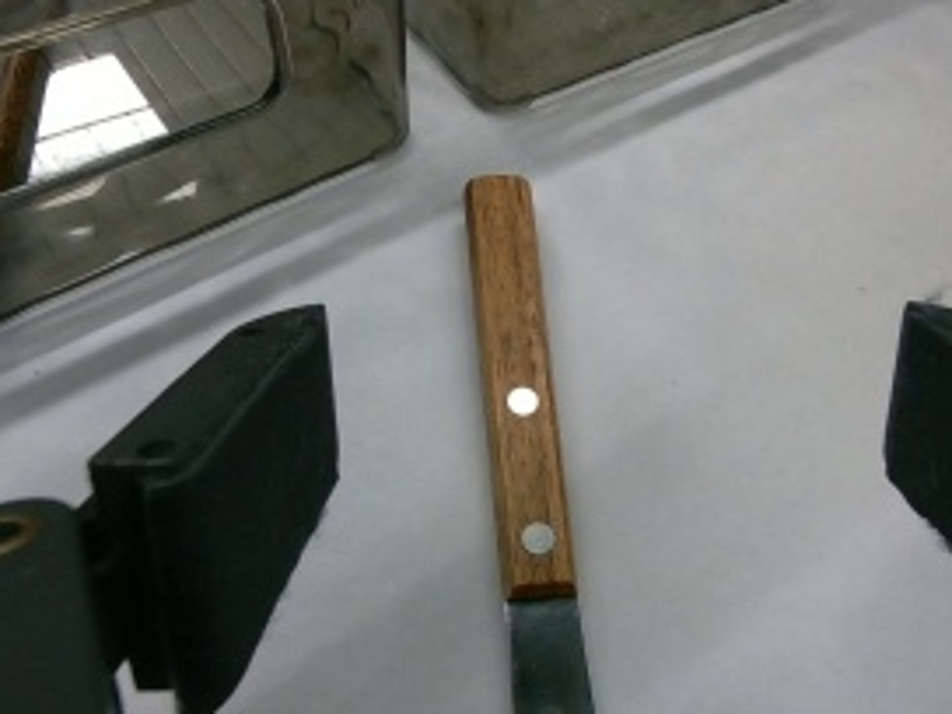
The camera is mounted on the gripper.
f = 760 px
Input: Estimate the camera's range to the wooden handle located at x=533, y=537.
Output: 13.8 centimetres
Input: Estimate the camera's range to the dark blade located at x=551, y=673.
Output: 13.1 centimetres
Input: I'm about to grab the wooden handle located at x=533, y=537. How wide is it?
Output: 1.3 centimetres
Input: how far the wooden handle located at x=533, y=537 from the dark blade located at x=551, y=673
Output: 2.3 centimetres
